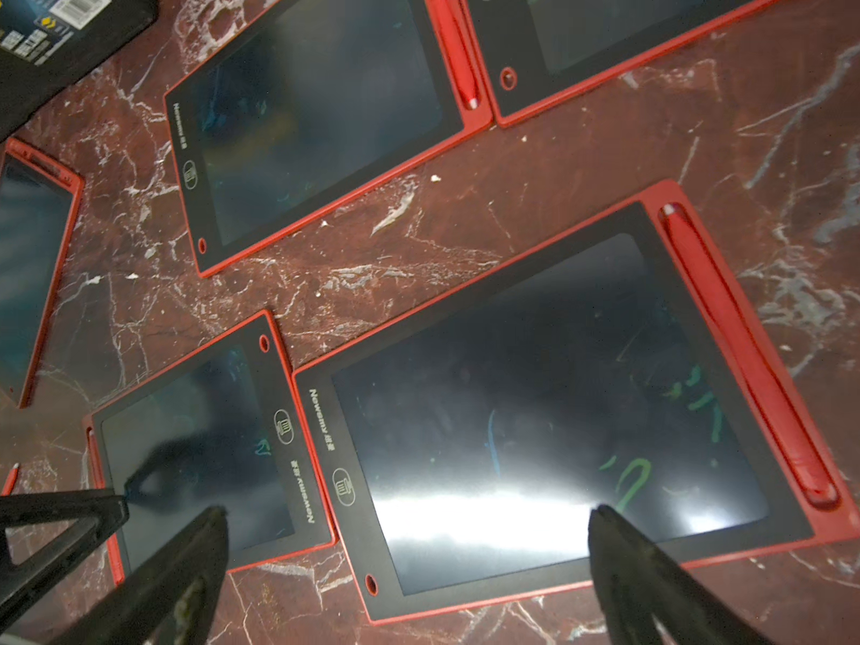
1. In image terms, is the stylus at (785, 424) left of the end effector? Reply YES or NO.
NO.
2. Is my end effector aligned on the writing tablet at (551, 395) inside 50 mm? Reply YES or NO.
NO.
3. Give the along-axis distance from the fingertip plane to the writing tablet at (551, 395).
Around 78 mm.
4. How much more forward travel do the fingers need to be level with the stylus at (785, 424)?
Around 48 mm.
